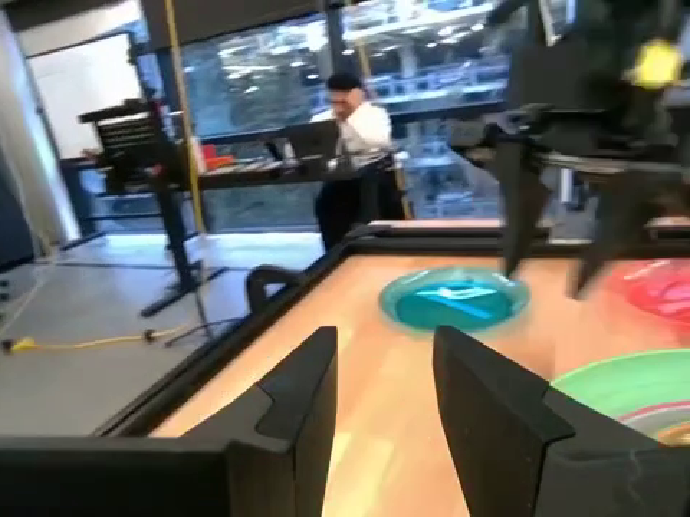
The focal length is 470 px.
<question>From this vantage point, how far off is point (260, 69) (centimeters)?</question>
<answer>349.5</answer>
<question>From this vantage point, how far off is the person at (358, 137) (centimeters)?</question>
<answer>221.6</answer>
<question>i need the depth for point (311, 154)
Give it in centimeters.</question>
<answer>221.6</answer>
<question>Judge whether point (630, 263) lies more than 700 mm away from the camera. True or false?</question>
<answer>false</answer>
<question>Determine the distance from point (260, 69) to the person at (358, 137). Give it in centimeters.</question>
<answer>168.4</answer>
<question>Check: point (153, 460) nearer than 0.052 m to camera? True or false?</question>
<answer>true</answer>
